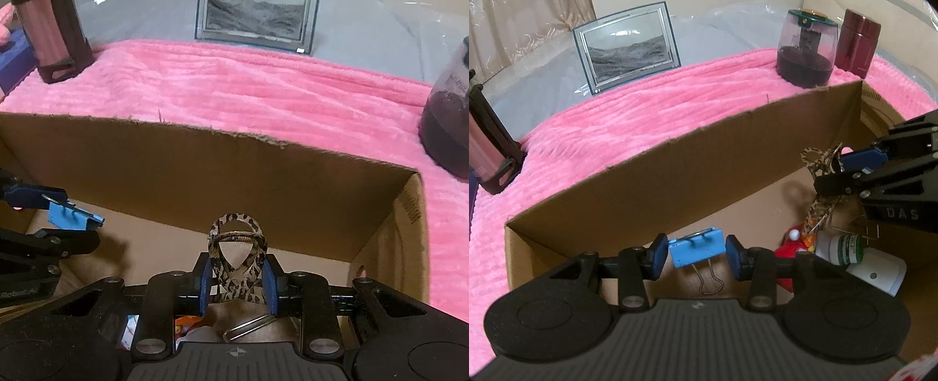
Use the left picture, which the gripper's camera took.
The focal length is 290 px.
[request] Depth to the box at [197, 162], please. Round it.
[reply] 17 centimetres.
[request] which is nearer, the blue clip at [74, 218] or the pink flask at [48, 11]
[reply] The blue clip.
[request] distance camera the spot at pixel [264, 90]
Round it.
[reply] 36 centimetres.
